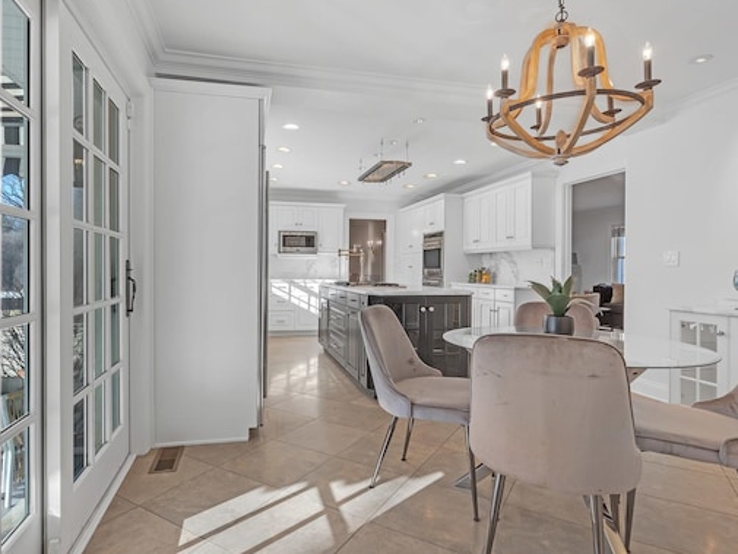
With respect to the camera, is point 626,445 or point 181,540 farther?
point 181,540

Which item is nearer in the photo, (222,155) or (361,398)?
(222,155)

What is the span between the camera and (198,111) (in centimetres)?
259

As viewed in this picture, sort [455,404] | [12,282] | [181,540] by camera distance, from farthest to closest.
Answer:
[455,404] > [181,540] > [12,282]

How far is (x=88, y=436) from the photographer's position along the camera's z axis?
182cm

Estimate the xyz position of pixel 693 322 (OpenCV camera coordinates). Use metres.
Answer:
(2.20, 0.31, 3.16)

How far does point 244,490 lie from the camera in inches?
83.7

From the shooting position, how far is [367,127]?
4.18m

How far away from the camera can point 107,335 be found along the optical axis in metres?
2.06

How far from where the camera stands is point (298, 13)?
7.48ft

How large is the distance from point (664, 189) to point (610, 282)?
4.60m

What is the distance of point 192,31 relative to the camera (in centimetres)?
242

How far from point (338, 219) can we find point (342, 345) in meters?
3.40

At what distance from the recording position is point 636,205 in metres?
4.01

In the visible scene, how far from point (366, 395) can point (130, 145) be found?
2.60 metres

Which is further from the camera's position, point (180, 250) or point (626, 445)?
point (180, 250)

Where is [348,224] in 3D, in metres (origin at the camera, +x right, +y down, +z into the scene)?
(-0.38, -0.94, 7.78)

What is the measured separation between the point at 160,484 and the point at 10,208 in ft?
5.00

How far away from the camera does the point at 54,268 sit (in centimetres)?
145

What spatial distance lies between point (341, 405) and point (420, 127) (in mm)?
2657

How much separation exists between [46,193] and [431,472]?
7.18ft

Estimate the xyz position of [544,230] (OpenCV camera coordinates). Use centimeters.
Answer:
(204, -55, 531)

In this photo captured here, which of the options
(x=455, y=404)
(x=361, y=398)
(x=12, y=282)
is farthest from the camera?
(x=361, y=398)
